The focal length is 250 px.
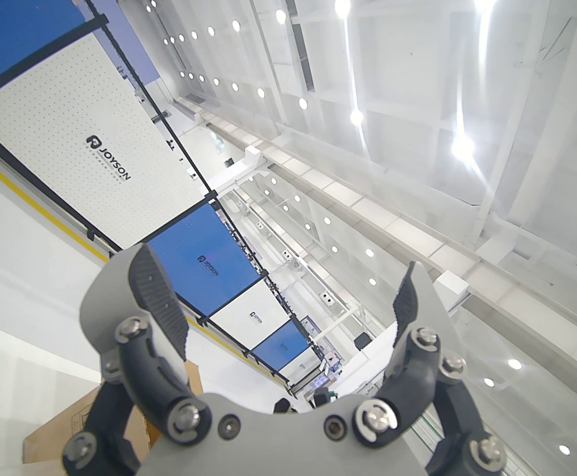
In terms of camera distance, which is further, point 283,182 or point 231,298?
point 283,182

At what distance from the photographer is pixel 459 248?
7.769 meters

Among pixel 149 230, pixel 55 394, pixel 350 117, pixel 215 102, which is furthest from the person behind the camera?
pixel 215 102

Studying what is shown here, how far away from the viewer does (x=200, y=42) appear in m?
13.831

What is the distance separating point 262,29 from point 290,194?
23.705 ft

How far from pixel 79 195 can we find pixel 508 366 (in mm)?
11151

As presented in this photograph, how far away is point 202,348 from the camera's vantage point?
9.568 ft

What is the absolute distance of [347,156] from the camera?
10.729 m

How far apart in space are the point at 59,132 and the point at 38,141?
0.502 ft

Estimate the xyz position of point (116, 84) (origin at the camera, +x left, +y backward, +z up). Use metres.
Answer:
(1.215, -1.719, 1.083)

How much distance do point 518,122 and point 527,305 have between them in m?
4.609

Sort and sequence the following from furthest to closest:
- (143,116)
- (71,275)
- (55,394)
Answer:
(143,116)
(71,275)
(55,394)

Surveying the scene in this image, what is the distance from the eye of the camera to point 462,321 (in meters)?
8.133

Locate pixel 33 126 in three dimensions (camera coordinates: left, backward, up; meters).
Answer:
(1.712, -1.575, 0.756)

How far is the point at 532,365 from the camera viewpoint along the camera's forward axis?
672.4 cm

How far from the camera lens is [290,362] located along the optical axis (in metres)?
5.368

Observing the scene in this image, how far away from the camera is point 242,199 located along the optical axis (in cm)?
1388.9

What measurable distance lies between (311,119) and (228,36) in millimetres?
6026

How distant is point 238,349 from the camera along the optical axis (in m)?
4.071

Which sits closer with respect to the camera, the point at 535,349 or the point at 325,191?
the point at 535,349

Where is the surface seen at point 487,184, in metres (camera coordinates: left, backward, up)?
(-5.830, -7.321, 1.584)

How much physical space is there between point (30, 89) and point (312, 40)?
34.623ft

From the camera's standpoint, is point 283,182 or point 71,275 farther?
point 283,182
